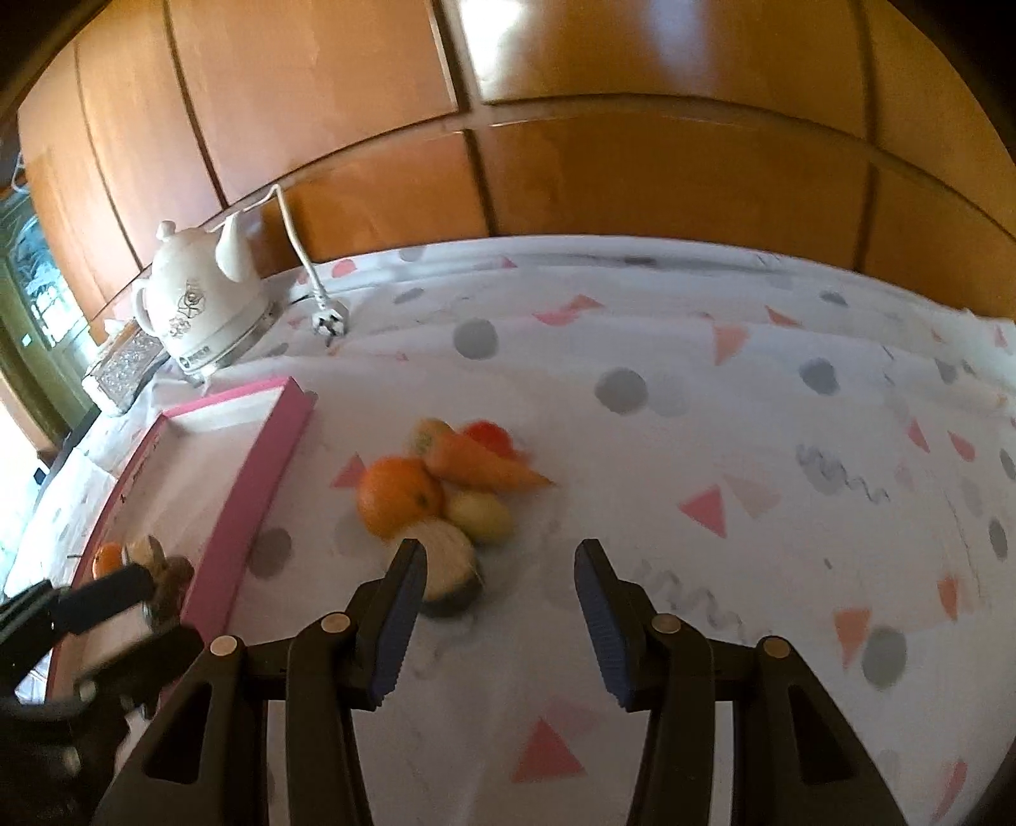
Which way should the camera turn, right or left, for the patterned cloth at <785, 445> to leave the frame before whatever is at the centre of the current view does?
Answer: left
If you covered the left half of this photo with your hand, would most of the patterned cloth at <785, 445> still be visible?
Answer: yes
